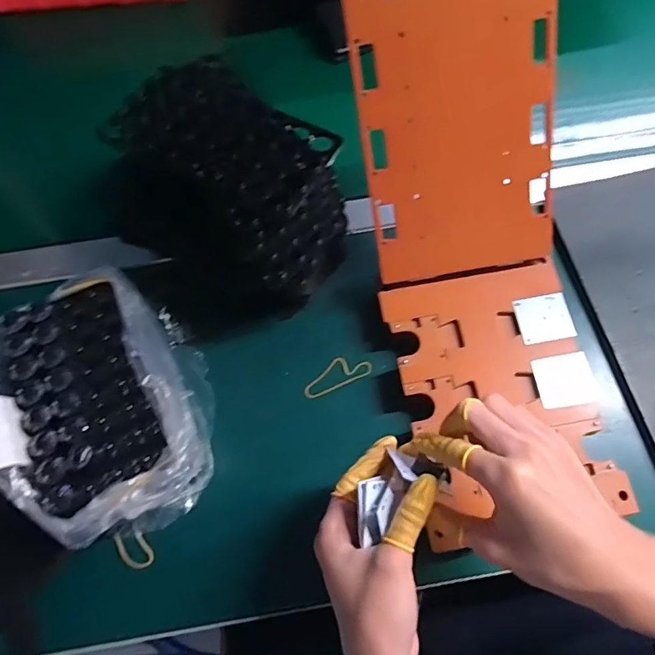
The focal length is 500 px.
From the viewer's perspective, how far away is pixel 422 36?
38.1cm

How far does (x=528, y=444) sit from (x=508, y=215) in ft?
0.770

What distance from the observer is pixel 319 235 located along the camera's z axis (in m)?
0.449

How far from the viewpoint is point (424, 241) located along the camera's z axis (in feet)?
1.474

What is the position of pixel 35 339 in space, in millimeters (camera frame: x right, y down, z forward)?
(-242, 11, 446)

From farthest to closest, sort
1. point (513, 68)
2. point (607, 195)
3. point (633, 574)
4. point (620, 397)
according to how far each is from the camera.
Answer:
1. point (607, 195)
2. point (620, 397)
3. point (513, 68)
4. point (633, 574)

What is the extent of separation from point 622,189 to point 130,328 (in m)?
0.508

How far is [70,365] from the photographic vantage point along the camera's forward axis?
1.463 feet

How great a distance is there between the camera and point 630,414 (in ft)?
1.417

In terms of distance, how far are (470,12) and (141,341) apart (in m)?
0.375

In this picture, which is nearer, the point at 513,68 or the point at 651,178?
the point at 513,68

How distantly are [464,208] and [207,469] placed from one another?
32.4cm

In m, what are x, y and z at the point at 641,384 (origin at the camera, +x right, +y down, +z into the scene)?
(0.289, 0.052, 0.432)

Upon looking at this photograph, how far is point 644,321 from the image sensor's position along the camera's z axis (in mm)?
452

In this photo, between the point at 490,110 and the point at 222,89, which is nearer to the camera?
the point at 490,110

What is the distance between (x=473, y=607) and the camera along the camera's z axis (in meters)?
0.488

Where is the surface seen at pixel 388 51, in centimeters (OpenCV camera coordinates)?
(4.8, -20.9, 38.4)

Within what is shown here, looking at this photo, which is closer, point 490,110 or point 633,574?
point 633,574

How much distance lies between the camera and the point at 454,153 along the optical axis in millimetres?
419

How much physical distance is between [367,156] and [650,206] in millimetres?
320

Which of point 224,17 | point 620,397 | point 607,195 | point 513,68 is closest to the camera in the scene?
point 513,68

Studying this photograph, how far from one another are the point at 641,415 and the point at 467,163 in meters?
0.274

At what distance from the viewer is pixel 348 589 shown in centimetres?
30.7
